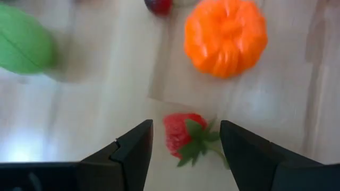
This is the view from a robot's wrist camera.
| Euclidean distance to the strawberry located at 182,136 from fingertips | 6 mm |
